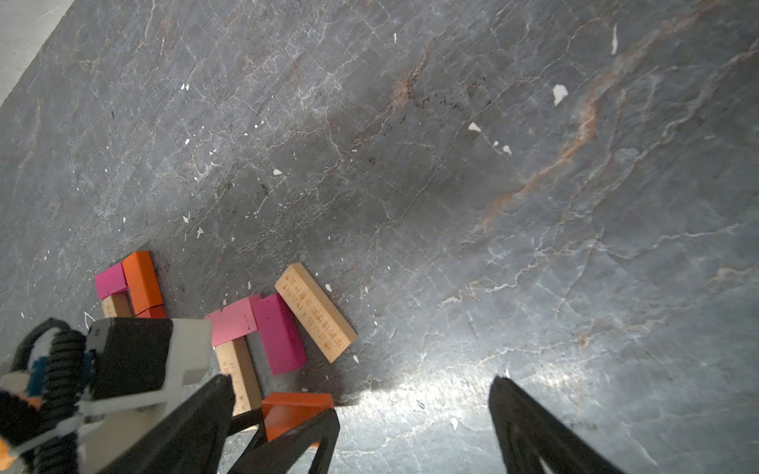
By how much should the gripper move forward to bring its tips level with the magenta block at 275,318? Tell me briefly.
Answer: 107 mm ahead.
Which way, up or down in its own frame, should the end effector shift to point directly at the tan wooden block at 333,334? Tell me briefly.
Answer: Move down.
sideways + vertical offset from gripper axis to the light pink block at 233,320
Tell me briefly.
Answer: The gripper should go 120 mm left and 81 mm down.
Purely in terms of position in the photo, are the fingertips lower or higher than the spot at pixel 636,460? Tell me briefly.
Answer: In the photo, the fingertips appear higher than the spot at pixel 636,460.
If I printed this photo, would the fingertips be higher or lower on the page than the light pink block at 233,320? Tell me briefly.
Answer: In the photo, the fingertips appear lower than the light pink block at 233,320.
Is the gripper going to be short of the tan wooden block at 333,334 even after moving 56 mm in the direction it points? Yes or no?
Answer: Yes.
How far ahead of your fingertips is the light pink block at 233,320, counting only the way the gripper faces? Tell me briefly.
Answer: 120 mm or so.
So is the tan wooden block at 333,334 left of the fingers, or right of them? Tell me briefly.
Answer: Confirmed: left.
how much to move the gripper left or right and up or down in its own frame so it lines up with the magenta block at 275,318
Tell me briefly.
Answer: It's 77 mm left and 68 mm down.
